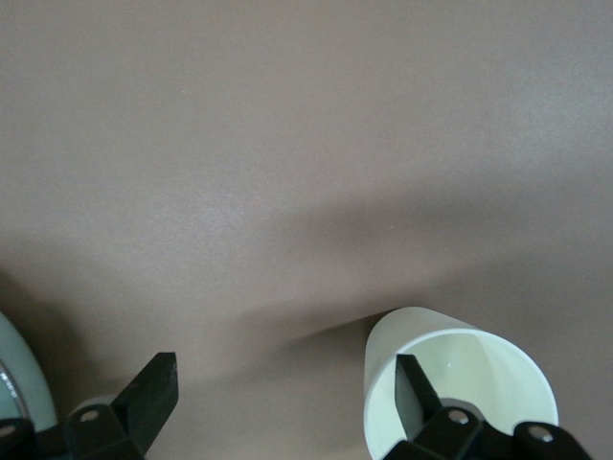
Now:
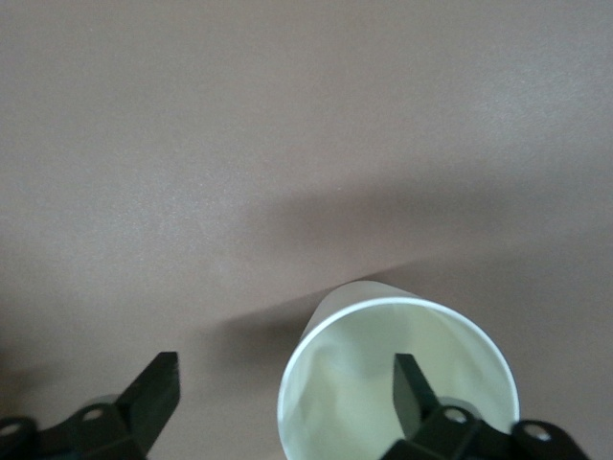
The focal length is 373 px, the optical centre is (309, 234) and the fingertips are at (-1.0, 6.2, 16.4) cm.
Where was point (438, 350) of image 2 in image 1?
[485, 368]
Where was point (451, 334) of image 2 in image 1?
[498, 355]
